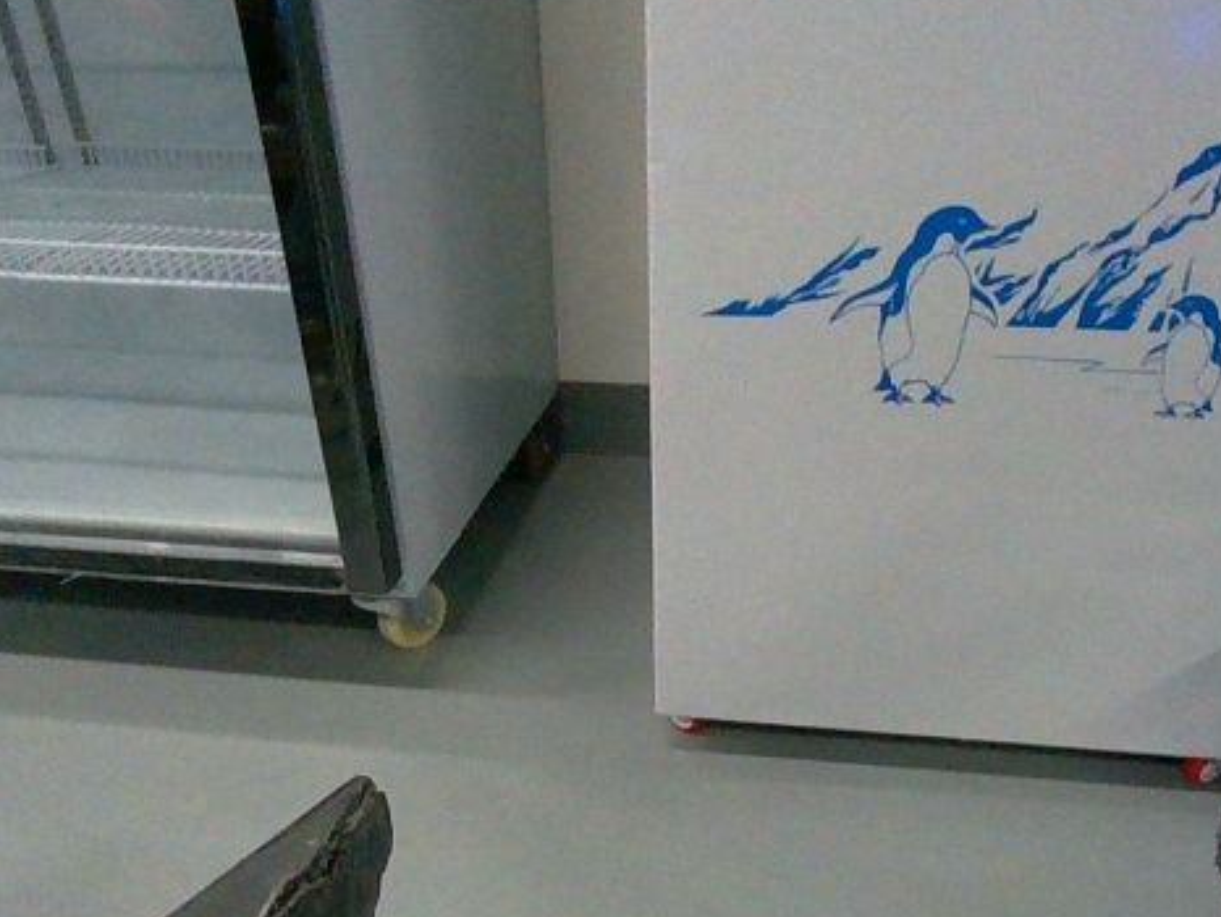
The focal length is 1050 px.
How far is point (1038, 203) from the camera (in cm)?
61.5
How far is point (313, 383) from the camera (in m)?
0.76
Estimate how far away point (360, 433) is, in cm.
77.4
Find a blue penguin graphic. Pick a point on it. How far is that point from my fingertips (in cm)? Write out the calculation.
Where the fingertips would meet: at (800, 825), depth ≈ 10.2 cm
Blue penguin graphic: at (928, 299), depth ≈ 65.4 cm
Forward = object depth − fingertip depth = 65.4 − 10.2 = 55.2 cm
Right of the fingertips ≈ 12.9 cm
Down from the fingertips ≈ -21.2 cm
Total distance = √(forward² + right² + down²) = √(55.2² + 12.9² + (-21.2)²) = 60.5 cm
